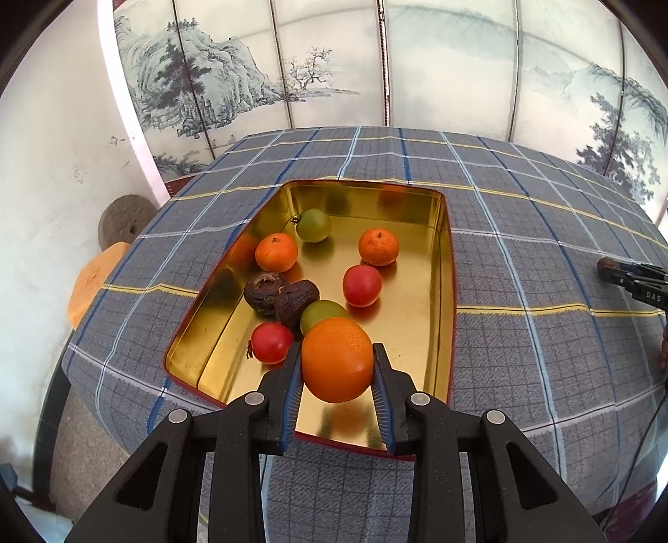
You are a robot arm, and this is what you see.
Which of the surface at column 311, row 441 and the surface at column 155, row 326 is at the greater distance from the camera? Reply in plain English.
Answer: Given the surface at column 311, row 441 and the surface at column 155, row 326, the farther one from the lens is the surface at column 155, row 326.
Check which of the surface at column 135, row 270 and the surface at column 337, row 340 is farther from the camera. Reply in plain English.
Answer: Comparing the surface at column 135, row 270 with the surface at column 337, row 340, the object at greater depth is the surface at column 135, row 270.
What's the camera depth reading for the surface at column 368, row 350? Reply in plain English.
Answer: The distance between the lens and the surface at column 368, row 350 is 10.6 cm.
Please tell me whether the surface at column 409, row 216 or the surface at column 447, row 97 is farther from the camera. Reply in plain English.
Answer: Between the surface at column 447, row 97 and the surface at column 409, row 216, the one that lies farther from the camera is the surface at column 447, row 97.
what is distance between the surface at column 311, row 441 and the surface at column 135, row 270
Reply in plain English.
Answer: The actual distance between the surface at column 311, row 441 and the surface at column 135, row 270 is close to 33.9 cm.
